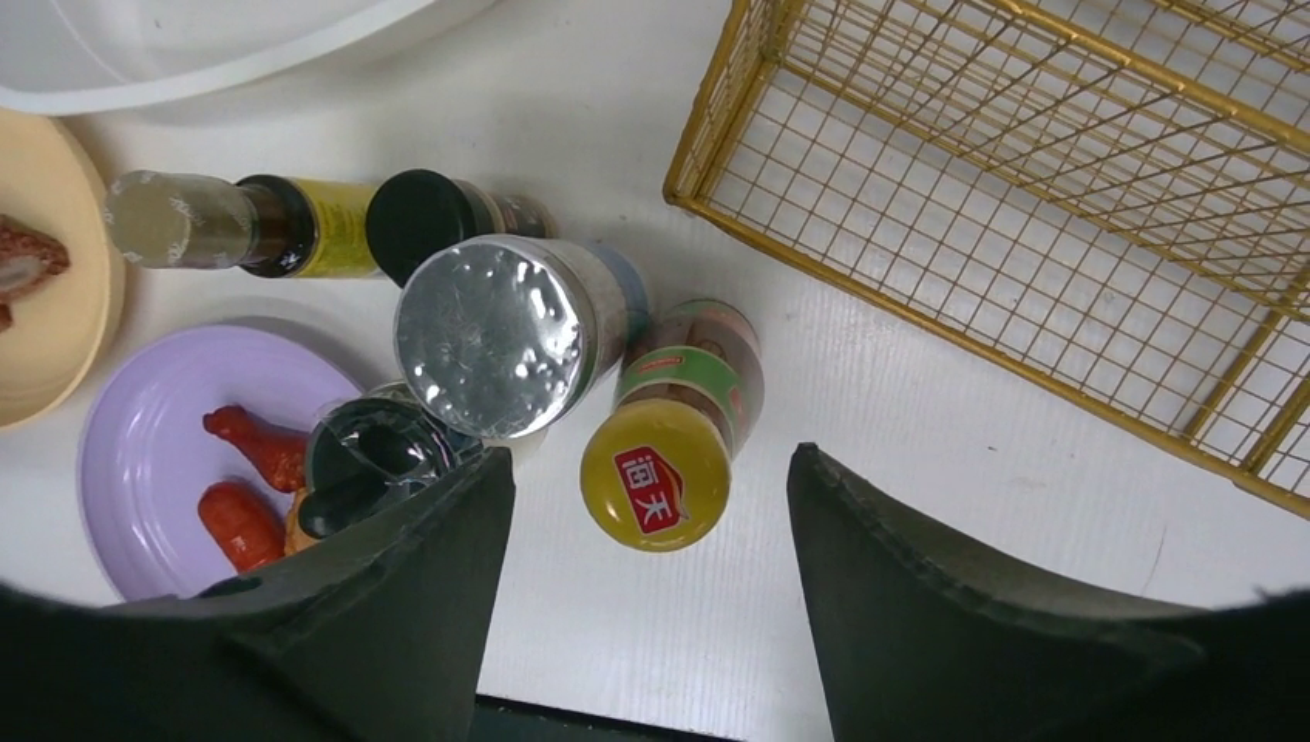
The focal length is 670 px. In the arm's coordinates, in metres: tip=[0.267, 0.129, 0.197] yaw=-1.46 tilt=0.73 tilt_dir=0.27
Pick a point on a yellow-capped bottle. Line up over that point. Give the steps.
Yellow-capped bottle: at (666, 444)
Spot straight below the gripper: (649, 456)
Gap right in the picture ≈ 0.005 m
Gap up in the picture ≈ 0.005 m
Picture right, in the arm's axes = (cos(yaw), sin(yaw)) = (cos(-1.46), sin(-1.46)) = (0.111, -0.994)
Picture up, in the arm's axes = (-sin(yaw), cos(yaw)) = (0.994, 0.111)
Move = gap right × picture right + gap up × picture up = 0.005 × (0.111, -0.994) + 0.005 × (0.994, 0.111) = (0.006, -0.004) m
Goal = tip + move = (0.267, 0.129) + (0.006, -0.004) = (0.273, 0.125) m
Distance to move = √(0.006² + (-0.004)²) = 0.007 m
Lined up already (within 0.02 m)? 0.007 < 0.02, so yes
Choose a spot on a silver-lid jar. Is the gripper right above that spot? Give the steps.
Silver-lid jar: at (526, 309)
Spot straight below the gripper: (649, 456)
Gap right in the picture ≈ -0.039 m
Gap up in the picture ≈ 0.030 m
Picture right, in the arm's axes = (cos(yaw), sin(yaw)) = (cos(-1.46), sin(-1.46)) = (0.111, -0.994)
Picture up, in the arm's axes = (-sin(yaw), cos(yaw)) = (0.994, 0.111)
Move = gap right × picture right + gap up × picture up = -0.039 × (0.111, -0.994) + 0.030 × (0.994, 0.111) = (0.025, 0.042) m
Goal = tip + move = (0.267, 0.129) + (0.025, 0.042) = (0.292, 0.171) m
Distance to move = √(0.025² + 0.042²) = 0.049 m
Lined up (within 0.02 m)? 0.049 ≥ 0.02, so no
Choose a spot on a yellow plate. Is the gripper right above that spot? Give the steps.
Yellow plate: at (51, 186)
Spot straight below the gripper: (649, 456)
Gap right in the picture ≈ -0.353 m
Gap up in the picture ≈ 0.087 m
Picture right, in the arm's axes = (cos(yaw), sin(yaw)) = (cos(-1.46), sin(-1.46)) = (0.111, -0.994)
Picture up, in the arm's axes = (-sin(yaw), cos(yaw)) = (0.994, 0.111)
Move = gap right × picture right + gap up × picture up = -0.353 × (0.111, -0.994) + 0.087 × (0.994, 0.111) = (0.047, 0.361) m
Goal = tip + move = (0.267, 0.129) + (0.047, 0.361) = (0.314, 0.490) m
Distance to move = √(0.047² + 0.361²) = 0.364 m
Lined up (within 0.02 m)? 0.364 ≥ 0.02, so no
